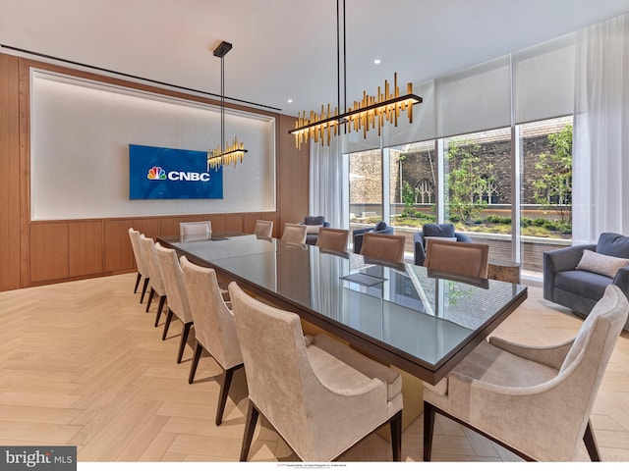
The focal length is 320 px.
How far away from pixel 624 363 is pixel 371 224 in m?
5.09

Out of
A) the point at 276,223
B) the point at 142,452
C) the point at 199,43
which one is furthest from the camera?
the point at 276,223

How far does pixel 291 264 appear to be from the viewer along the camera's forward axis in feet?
7.89

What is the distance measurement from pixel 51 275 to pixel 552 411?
19.1 ft

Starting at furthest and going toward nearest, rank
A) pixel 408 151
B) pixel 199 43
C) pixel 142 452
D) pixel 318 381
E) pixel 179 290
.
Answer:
pixel 408 151, pixel 199 43, pixel 179 290, pixel 142 452, pixel 318 381

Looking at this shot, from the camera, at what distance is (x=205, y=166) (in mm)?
6121

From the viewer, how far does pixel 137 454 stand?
4.95ft

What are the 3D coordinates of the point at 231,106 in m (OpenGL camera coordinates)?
(-1.66, 2.58, -6.34)

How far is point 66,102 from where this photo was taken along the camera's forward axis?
475cm

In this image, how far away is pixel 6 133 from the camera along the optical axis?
13.8 feet

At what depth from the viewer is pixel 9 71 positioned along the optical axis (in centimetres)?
421

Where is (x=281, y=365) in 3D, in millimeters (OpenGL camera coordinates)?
(-108, -427, -1043)

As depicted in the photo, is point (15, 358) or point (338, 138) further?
point (338, 138)

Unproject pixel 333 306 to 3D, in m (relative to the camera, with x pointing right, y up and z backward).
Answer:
(0.09, -0.33, -1.46)

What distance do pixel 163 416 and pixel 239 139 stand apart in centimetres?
585

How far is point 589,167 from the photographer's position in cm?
384

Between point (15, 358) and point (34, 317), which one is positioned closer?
point (15, 358)

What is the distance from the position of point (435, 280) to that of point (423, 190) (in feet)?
13.7

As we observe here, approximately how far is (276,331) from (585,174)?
4.59 metres

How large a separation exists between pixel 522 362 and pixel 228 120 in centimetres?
646

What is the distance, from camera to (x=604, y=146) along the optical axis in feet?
12.1

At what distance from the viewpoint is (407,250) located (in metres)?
6.36

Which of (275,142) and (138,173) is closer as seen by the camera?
(138,173)
